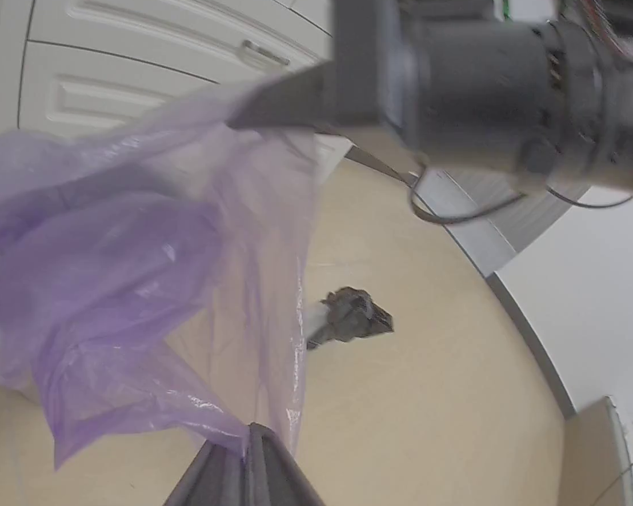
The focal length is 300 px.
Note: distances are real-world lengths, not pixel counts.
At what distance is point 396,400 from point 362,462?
20.1 centimetres

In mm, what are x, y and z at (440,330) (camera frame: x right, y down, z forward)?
(445, 265, 1024)

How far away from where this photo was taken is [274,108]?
121 millimetres

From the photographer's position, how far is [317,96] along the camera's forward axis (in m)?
0.107

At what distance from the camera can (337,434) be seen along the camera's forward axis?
47.1cm

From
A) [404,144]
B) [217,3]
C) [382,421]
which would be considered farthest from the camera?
[382,421]

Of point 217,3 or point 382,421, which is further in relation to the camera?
point 382,421

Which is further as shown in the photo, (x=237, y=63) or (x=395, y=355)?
(x=395, y=355)

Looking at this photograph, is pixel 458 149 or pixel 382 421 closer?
pixel 458 149

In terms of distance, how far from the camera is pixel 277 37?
0.491m

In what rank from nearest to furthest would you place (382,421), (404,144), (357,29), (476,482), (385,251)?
(357,29) < (404,144) < (382,421) < (476,482) < (385,251)

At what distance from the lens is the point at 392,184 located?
2091mm

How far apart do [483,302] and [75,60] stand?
197.1 cm

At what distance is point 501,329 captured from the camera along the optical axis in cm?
160.2

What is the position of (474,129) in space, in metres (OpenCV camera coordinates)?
(0.051, -0.039, 0.089)

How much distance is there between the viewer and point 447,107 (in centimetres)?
8.8

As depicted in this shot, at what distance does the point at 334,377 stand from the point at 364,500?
23.4 centimetres

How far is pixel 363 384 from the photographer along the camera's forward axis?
1.969 feet

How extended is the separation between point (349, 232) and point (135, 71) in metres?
0.811

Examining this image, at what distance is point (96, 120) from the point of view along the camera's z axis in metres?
0.412

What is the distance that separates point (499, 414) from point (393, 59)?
127.8 cm

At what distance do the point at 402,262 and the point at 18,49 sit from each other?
4.139ft

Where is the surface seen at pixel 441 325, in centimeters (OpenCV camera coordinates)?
(47.0, 25.6, 107.1)
